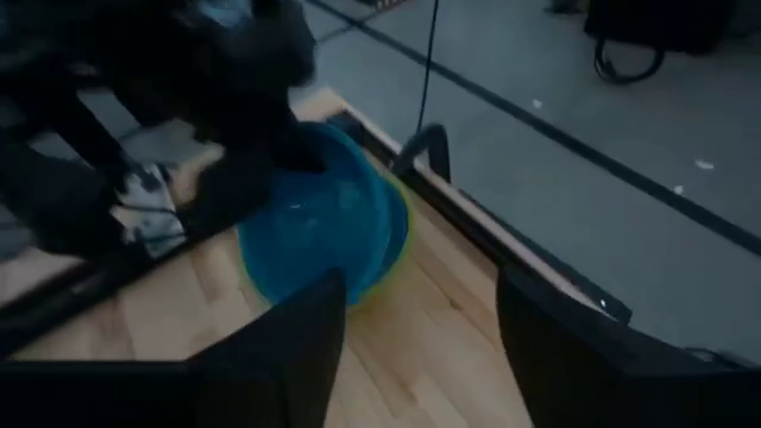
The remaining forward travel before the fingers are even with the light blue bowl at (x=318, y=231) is 27.4 centimeters.
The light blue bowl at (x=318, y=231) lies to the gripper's left.
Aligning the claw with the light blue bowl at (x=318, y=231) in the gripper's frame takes 7.8 centimeters left and 10.0 centimeters down.
